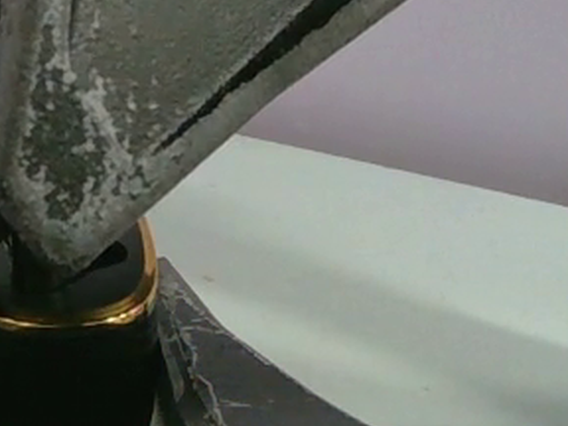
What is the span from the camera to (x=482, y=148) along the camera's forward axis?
812 millimetres

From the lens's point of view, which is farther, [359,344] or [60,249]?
[359,344]

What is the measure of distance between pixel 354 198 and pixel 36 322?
2.085 ft

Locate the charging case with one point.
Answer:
(60, 423)

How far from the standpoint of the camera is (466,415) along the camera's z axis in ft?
1.717

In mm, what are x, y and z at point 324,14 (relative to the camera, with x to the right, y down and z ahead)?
(4, -21, 92)

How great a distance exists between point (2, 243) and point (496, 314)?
0.549 metres

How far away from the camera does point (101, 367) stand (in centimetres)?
9.3

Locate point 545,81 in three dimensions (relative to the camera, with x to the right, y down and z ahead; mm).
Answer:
(211, -111, 770)

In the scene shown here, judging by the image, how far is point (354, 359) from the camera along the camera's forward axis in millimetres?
552

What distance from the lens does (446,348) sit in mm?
576

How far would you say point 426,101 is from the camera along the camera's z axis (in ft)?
2.644

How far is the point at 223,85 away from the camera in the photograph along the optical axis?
87mm

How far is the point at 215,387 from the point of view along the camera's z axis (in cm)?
9.0

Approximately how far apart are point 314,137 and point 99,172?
77.7cm

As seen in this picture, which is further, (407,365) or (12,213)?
(407,365)

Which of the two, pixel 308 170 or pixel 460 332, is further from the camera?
pixel 308 170

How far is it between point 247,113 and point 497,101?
2.392 feet
